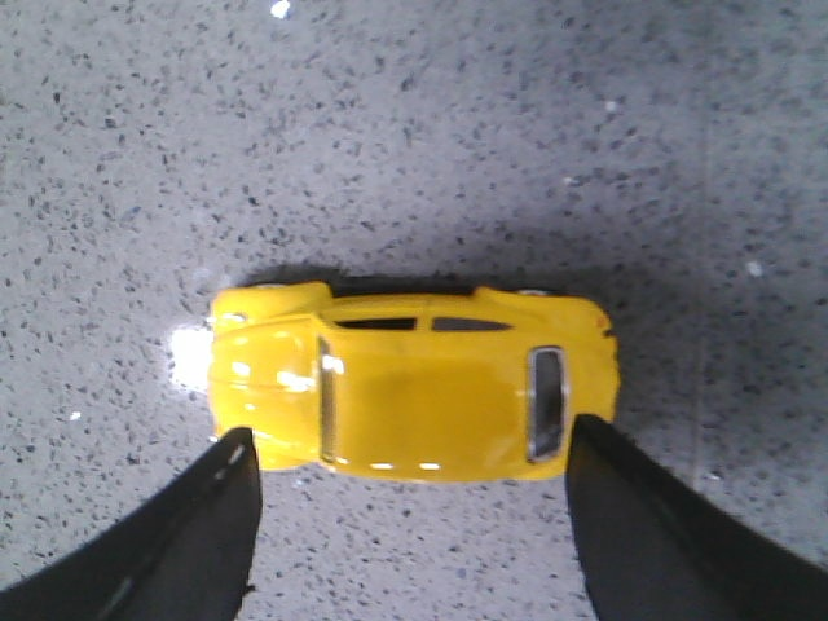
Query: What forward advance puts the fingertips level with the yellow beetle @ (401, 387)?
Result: around 0.028 metres
